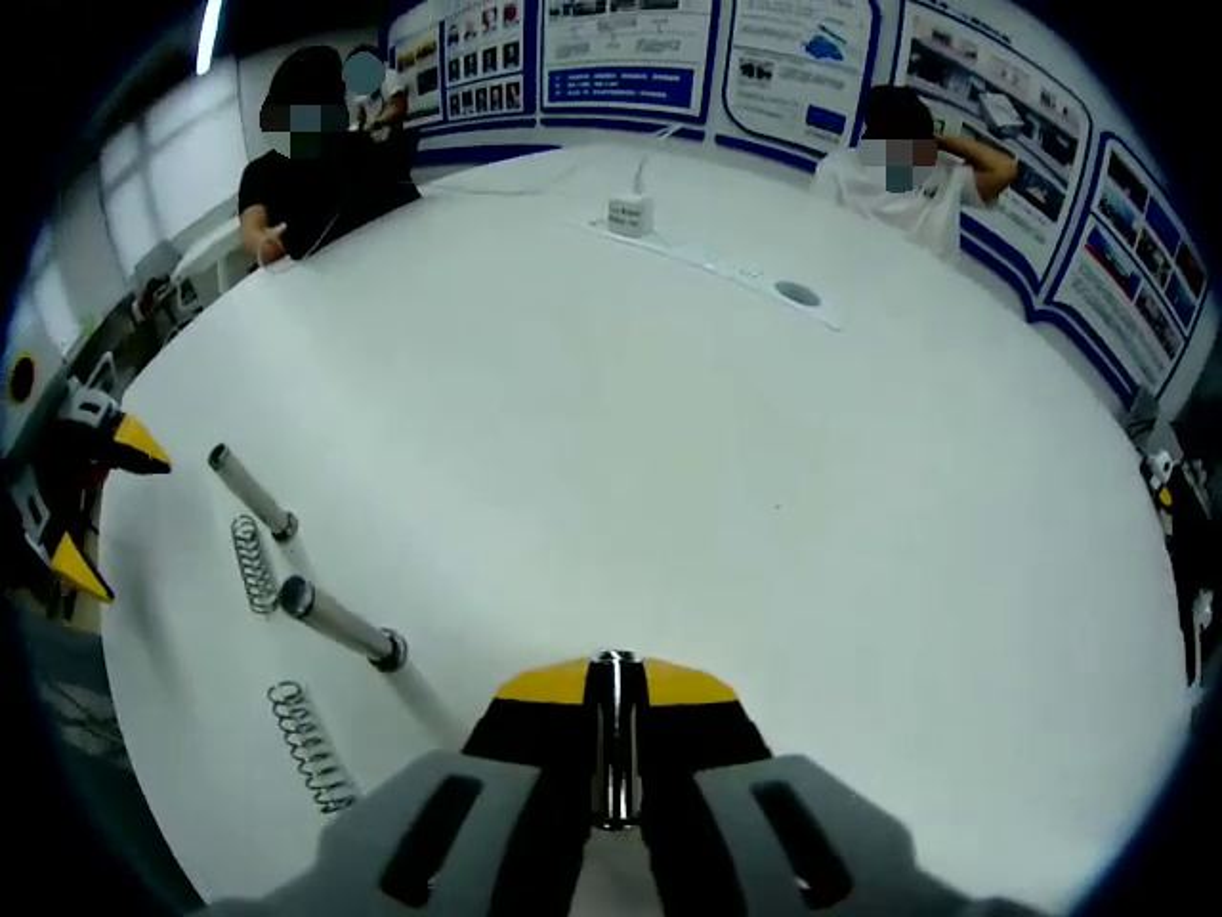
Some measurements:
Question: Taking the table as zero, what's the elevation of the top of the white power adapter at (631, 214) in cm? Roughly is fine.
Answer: 4 cm

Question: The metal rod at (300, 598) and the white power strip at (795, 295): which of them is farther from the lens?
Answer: the white power strip

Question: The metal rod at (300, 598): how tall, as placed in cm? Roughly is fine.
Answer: 6 cm

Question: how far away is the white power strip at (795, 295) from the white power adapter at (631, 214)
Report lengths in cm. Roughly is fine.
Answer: 16 cm

